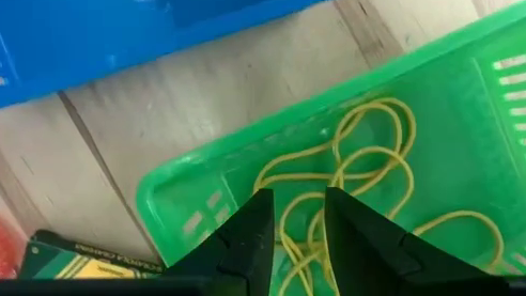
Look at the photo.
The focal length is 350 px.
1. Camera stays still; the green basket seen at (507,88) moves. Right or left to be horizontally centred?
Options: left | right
left
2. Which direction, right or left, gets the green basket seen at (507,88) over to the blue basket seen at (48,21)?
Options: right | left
left
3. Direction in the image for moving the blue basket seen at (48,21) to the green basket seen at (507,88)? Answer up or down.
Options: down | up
down
